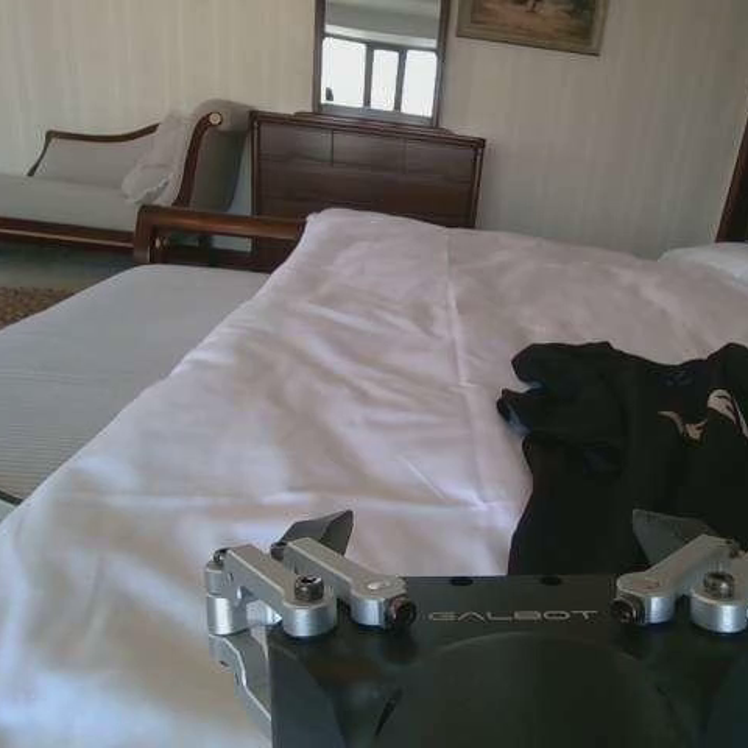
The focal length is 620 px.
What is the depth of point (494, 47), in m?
3.36
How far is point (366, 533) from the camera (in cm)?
38.3
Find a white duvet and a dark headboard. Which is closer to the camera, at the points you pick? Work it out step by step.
White duvet: at (342, 393), depth ≈ 56.8 cm
Dark headboard: at (318, 162), depth ≈ 305.8 cm
Compare the depths: 56.8 < 305.8
Closer: white duvet
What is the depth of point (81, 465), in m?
0.42
